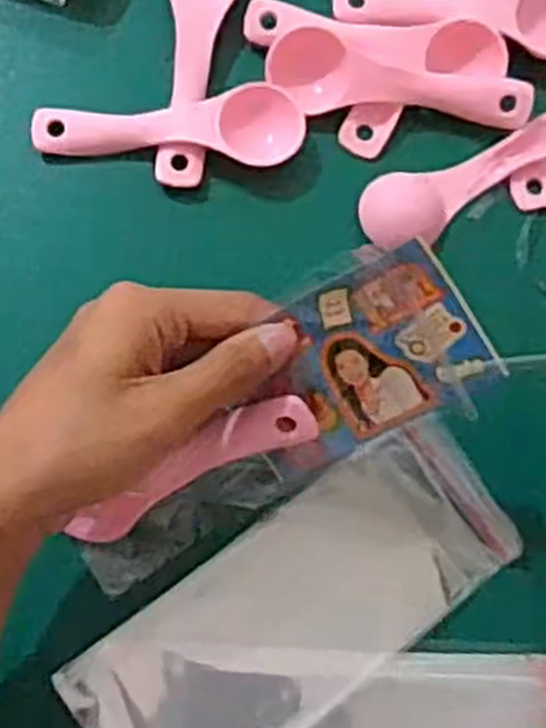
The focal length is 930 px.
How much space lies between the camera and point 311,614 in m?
0.364

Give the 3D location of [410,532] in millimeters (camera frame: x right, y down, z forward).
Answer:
(55, 68, 374)

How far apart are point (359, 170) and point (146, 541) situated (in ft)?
0.596

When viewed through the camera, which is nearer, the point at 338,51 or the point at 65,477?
the point at 65,477

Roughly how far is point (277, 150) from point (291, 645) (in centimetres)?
20.3

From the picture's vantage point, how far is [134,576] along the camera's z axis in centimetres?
36.3

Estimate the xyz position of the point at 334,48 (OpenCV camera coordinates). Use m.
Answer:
(0.026, -0.134, 0.396)

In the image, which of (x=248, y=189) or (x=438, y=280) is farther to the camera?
(x=248, y=189)

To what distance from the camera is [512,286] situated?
0.401 m

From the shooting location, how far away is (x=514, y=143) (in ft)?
1.334

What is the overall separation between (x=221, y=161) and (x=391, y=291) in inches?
5.04

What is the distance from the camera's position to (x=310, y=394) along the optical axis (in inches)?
12.69

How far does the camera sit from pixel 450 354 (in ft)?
1.011

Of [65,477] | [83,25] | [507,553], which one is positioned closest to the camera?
[65,477]

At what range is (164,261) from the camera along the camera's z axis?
397mm

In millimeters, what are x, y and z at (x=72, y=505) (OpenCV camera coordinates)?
(-64, 45, 293)

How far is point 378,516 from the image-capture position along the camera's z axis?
0.374 meters

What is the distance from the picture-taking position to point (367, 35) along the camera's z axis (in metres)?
0.405

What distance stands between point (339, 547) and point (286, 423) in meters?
0.075

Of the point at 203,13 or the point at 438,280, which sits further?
the point at 203,13

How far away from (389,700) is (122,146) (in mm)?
251

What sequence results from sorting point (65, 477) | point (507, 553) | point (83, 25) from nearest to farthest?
point (65, 477)
point (507, 553)
point (83, 25)

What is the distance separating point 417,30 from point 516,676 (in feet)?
0.894
